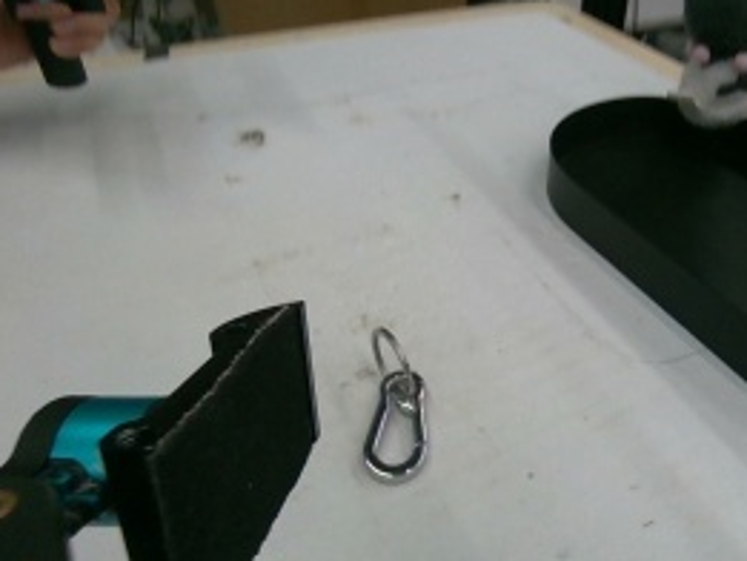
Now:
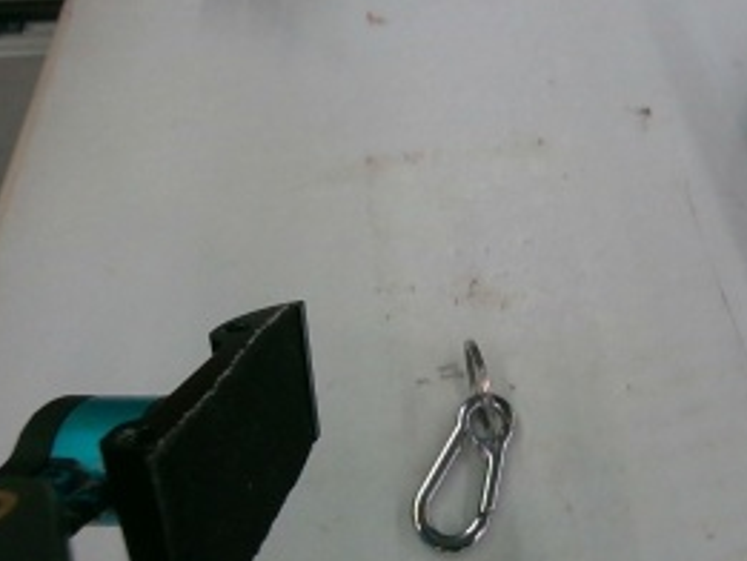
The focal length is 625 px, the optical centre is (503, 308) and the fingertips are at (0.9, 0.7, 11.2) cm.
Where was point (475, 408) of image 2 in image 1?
[391, 383]
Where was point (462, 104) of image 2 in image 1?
[319, 217]
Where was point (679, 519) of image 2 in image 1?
[561, 414]
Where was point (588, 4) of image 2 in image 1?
[393, 145]
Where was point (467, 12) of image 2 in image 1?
[304, 164]
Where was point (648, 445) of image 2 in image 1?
[524, 378]
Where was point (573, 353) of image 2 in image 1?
[452, 340]
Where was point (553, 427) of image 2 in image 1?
[453, 386]
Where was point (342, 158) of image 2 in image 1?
[233, 266]
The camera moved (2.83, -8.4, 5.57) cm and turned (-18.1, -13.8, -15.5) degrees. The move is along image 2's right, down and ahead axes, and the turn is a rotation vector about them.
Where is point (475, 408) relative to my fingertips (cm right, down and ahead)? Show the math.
Same point in image 1: (391, 383)
Lens distortion: small
Without the rotation = (391, 383) rotated by (18.1, 13.8, 15.5) degrees = (553, 173)
Shift in y = 173 − 408 = -235 px
Pixels from centre = 173 − 308 = -135 px
Depth = (focal length × move down − pixels from centre × move ahead) ÷ shift = (625 × (-8.4) − (-135) × 5.57) ÷ (-235) = (-5250 − (-751.95)) ÷ (-235) = -4498.05 ÷ (-235) = 19.1 cm
Right of the camera = (x − centre x) × depth ÷ focal length = (475 − 503) × 19.1 ÷ 625 = -0.9 cm
Down from the camera = (y − centre y) × depth ÷ focal length = (408 − 308) × 19.1 ÷ 625 = 3.1 cm
Offset = (right, down, depth) − fingertips = (-0.9, 3.1, 19.1) − (0.9, 0.7, 11.2) = (-1.8, 2.4, 7.9) cm
If I closed now, would that point be between the fingertips? no
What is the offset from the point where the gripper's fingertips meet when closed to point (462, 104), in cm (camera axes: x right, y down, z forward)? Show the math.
Same point in image 1: (319, 217)
Lens distortion: small
Without the rotation = (319, 217) rotated by (18.1, 13.8, 15.5) degrees = (524, -23)
Shift in y = -23 − 104 = -127 px
Pixels from centre = -23 − 308 = -331 px
Depth = (focal length × move down − pixels from centre × move ahead) ÷ shift = (625 × (-8.4) − (-331) × 5.57) ÷ (-127) = (-5250 − (-1843.67)) ÷ (-127) = -3406.33 ÷ (-127) = 26.8 cm
Right of the camera = (x − centre x) × depth ÷ focal length = (462 − 503) × 26.8 ÷ 625 = -1.8 cm
Down from the camera = (y − centre y) × depth ÷ focal length = (104 − 308) × 26.8 ÷ 625 = -8.7 cm
Offset = (right, down, depth) − fingertips = (-1.8, -8.7, 26.8) − (0.9, 0.7, 11.2) = (-2.7, -9.4, 15.6) cm
If I closed now, would that point be between the fingertips? no
